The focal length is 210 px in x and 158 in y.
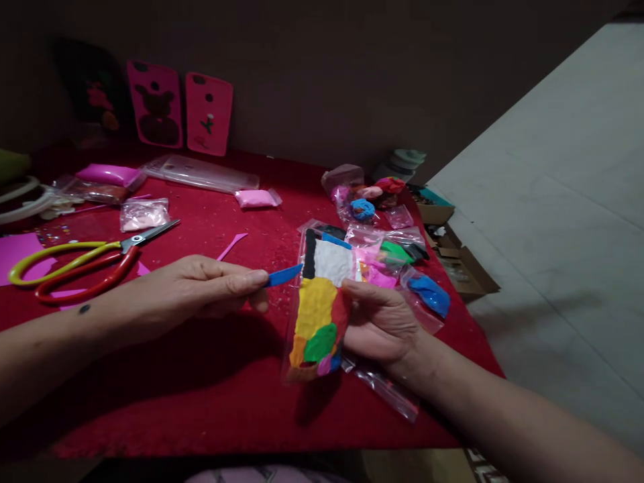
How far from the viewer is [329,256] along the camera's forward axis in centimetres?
19.9

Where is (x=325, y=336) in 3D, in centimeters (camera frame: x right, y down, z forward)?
(0.2, 9.6, 16.5)

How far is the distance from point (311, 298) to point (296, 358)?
5.1 cm

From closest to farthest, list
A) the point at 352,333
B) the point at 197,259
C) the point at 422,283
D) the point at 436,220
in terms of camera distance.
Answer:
the point at 197,259, the point at 352,333, the point at 422,283, the point at 436,220

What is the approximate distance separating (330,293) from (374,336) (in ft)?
0.22

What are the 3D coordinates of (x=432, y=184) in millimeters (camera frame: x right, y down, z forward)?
(843, -588, 1812)

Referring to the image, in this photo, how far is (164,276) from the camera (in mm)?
126

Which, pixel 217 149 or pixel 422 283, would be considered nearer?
pixel 422 283

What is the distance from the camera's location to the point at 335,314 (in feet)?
0.60

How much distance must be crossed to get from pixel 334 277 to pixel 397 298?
5.9 centimetres

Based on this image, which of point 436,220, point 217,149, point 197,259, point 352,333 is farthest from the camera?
point 436,220

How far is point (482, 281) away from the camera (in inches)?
55.79

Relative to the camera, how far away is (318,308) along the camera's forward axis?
0.545ft

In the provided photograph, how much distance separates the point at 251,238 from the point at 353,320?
0.619 ft

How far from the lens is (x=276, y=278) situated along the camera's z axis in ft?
0.51

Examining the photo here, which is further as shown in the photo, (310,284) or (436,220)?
(436,220)

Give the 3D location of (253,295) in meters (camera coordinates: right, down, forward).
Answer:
(-0.054, 0.055, 0.159)

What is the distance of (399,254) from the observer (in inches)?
12.81

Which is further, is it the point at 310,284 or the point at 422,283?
the point at 422,283

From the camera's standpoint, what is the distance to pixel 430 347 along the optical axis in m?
0.21

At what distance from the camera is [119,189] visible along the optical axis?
10.25 inches

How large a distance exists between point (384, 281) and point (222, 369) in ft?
0.74

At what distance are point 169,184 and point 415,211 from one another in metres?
0.51
